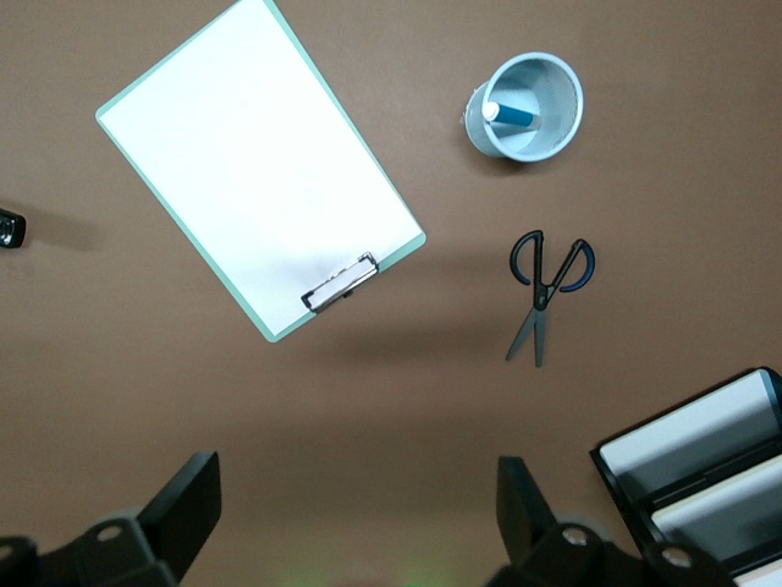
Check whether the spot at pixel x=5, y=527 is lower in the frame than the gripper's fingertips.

Yes.

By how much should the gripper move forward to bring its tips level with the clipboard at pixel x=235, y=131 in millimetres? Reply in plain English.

366 mm in the pointing direction.

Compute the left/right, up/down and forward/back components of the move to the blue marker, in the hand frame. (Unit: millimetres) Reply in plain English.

102 mm right, 189 mm up and 269 mm forward, relative to the hand.

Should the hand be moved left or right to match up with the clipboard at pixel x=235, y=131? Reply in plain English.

It's left for the clipboard at pixel x=235, y=131.

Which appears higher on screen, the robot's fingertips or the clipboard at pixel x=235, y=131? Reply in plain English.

In the picture, the clipboard at pixel x=235, y=131 appears higher than the robot's fingertips.

